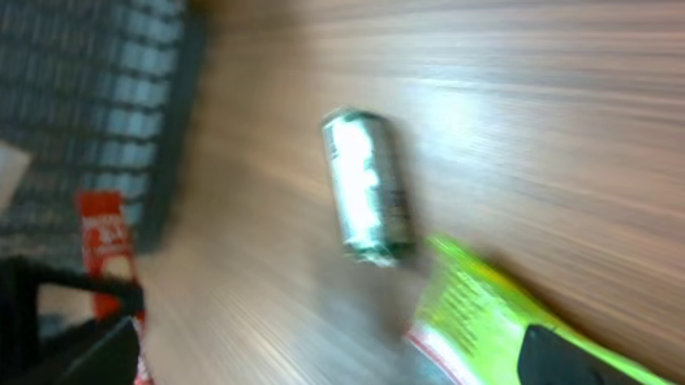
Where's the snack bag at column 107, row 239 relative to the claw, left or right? left
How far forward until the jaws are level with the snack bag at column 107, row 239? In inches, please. 6.2 inches
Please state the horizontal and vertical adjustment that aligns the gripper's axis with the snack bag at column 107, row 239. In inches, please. left: 5.6 inches, down: 2.7 inches
